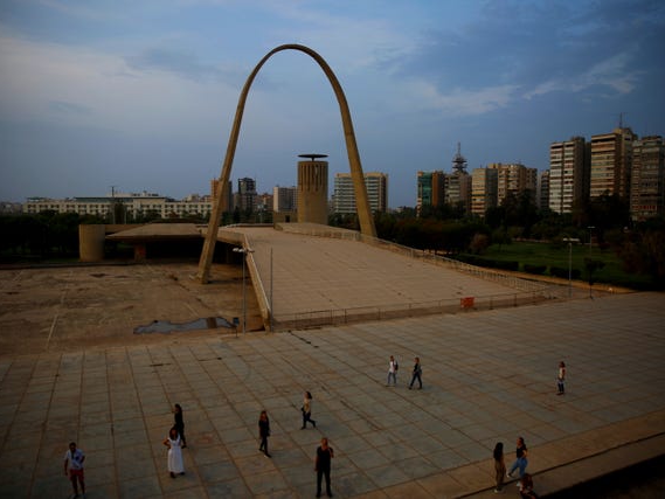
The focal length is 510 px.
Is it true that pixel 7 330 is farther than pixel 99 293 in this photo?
No

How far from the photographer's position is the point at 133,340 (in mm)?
23384

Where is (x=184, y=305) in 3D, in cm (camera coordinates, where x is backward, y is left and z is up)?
(-3226, 946, -357)

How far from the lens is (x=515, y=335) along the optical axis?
2322cm

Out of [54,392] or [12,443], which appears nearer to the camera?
[12,443]

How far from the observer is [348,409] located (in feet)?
48.1

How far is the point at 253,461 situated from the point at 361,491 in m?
2.70

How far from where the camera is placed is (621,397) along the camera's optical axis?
15693mm

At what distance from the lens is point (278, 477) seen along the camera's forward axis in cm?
1092

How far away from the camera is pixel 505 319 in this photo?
26820mm

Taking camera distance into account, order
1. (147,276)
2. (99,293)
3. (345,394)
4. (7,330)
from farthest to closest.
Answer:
(147,276) → (99,293) → (7,330) → (345,394)

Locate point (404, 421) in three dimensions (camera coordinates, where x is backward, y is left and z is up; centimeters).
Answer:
(-1386, -197, -469)

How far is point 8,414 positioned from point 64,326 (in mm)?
13177

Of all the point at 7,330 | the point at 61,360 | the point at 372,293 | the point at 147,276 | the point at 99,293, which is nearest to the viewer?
the point at 61,360

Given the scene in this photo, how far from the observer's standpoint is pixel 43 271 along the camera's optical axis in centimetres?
5152

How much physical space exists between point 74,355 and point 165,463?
1051 centimetres

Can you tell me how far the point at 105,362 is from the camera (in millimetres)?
18997

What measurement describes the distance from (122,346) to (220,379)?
7.02 meters

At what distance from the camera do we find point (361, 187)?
46.8m

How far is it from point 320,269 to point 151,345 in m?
15.2

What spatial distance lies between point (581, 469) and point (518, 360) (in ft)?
27.0

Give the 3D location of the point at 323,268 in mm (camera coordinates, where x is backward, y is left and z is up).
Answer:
(-35340, 656, -1303)
